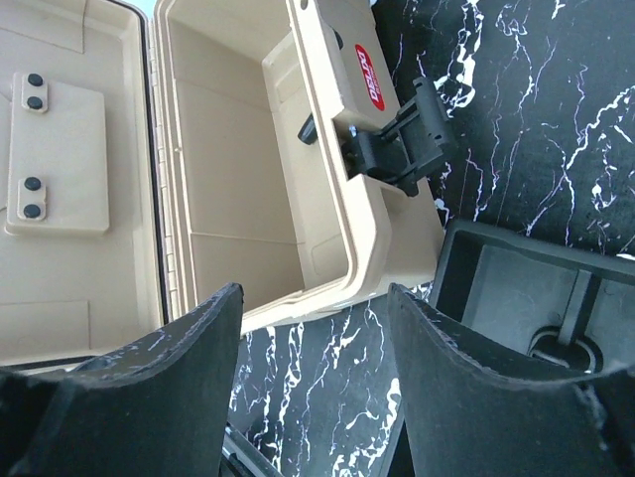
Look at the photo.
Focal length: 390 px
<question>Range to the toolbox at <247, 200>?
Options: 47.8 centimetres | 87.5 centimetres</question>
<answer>47.8 centimetres</answer>
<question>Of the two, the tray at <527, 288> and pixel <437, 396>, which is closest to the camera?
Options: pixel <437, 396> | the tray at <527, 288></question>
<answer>pixel <437, 396></answer>
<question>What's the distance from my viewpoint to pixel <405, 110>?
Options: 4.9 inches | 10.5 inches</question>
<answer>10.5 inches</answer>
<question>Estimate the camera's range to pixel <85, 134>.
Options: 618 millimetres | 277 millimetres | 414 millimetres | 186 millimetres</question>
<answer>414 millimetres</answer>
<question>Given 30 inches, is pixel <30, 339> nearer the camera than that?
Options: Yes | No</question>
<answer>Yes</answer>
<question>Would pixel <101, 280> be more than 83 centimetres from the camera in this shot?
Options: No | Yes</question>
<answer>No</answer>
